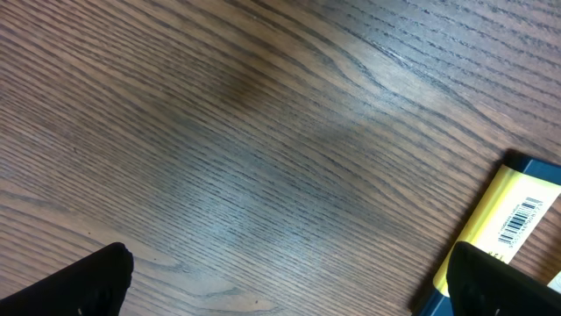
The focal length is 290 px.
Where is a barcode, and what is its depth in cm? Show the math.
Position in the image: (511, 232)
Opposite edges: (504, 242), (533, 199)
Span in pixels = sqrt((533 - 504)^2 + (242 - 199)^2) = 52 px
True span ≈ 2.4 cm
Depth = focal length * true span / span in pixels = 290 * 2.4 / 52 = 13.4 cm
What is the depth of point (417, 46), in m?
0.13
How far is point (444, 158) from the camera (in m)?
0.14
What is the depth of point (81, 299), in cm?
7.1
